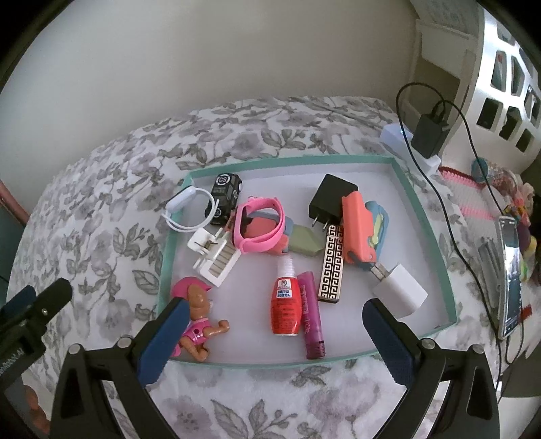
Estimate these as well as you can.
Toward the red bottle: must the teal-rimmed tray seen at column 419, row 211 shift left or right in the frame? left
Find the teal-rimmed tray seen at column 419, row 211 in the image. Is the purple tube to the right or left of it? left
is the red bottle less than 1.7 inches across yes
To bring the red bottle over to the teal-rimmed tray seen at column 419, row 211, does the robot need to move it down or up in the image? up
